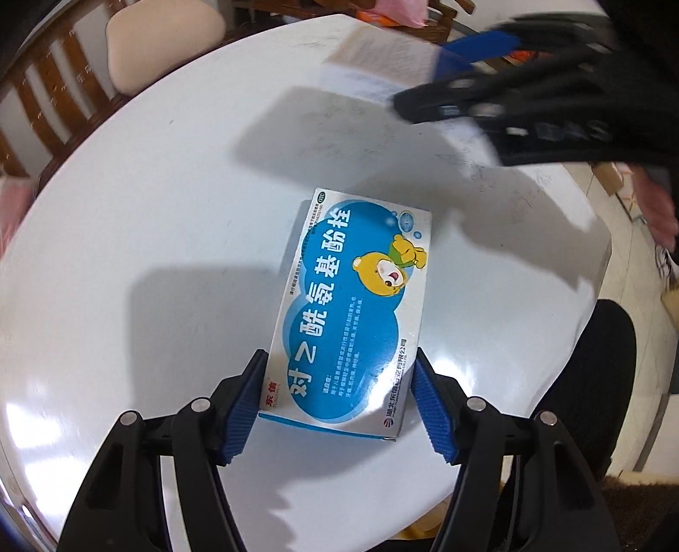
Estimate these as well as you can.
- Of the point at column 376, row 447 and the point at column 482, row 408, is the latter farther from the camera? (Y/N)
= N
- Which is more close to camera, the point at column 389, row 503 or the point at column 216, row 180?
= point at column 389, row 503
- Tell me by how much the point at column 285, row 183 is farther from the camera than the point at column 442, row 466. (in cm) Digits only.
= 4.5
